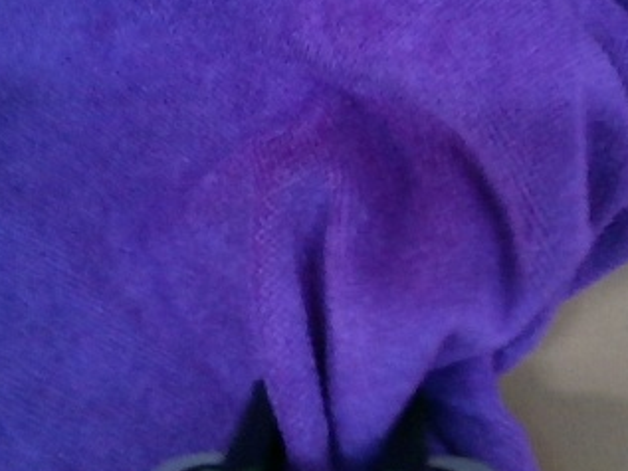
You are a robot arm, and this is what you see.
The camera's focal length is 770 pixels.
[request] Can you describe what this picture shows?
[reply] A purple, fuzzy-looking cloth with folds and creases fills most of the view, with a plain tan or beige surface at the lower right and dark gripper tips at the bottom edge.
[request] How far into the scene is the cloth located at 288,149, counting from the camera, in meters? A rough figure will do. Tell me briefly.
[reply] Maybe 0.14 metres.
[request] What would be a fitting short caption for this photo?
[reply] Rumpled purple cloth up close
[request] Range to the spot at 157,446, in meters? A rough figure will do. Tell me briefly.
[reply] It's 0.16 metres away.
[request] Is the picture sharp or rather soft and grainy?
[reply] Soft and grainy
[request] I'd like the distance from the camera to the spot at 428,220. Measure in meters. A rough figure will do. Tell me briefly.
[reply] I'd estimate 0.13 metres.
